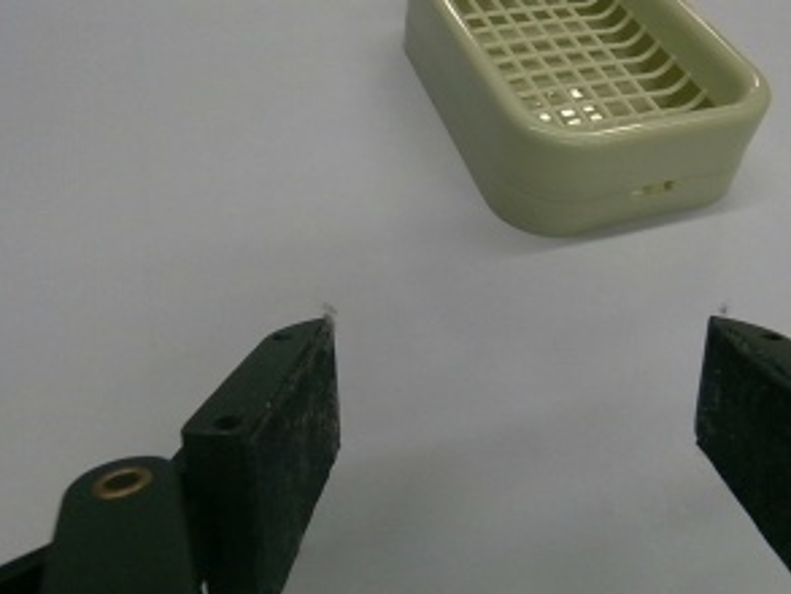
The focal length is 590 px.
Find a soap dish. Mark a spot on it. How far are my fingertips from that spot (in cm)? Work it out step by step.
Where the fingertips would meet: pixel (509, 363), depth: about 11.4 cm
Soap dish: pixel (600, 98), depth: about 18.8 cm
Ahead = object depth - fingertip depth = 18.8 - 11.4 = 7.4 cm
Right of the fingertips: about 3.6 cm
Down from the fingertips: about -8.0 cm
Straight-line distance = sqrt(ahead^2 + right^2 + down^2) = sqrt(7.4^2 + 3.6^2 + (-8.0)^2) = 11.5 cm
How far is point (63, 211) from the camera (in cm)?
16.5
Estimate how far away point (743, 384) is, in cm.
8.8
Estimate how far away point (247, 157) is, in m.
0.184
